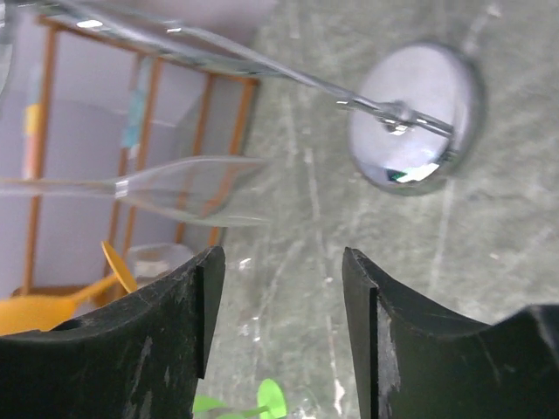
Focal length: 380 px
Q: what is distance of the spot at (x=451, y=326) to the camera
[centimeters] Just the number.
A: 6.7
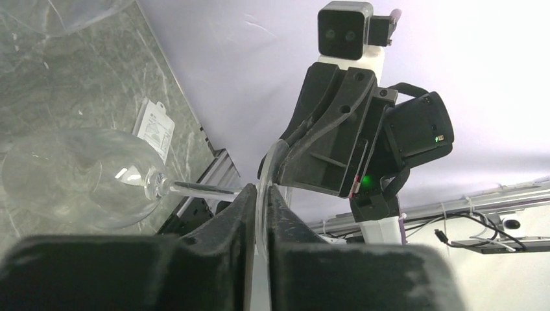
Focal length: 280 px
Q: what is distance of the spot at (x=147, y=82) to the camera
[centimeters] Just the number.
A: 51.8
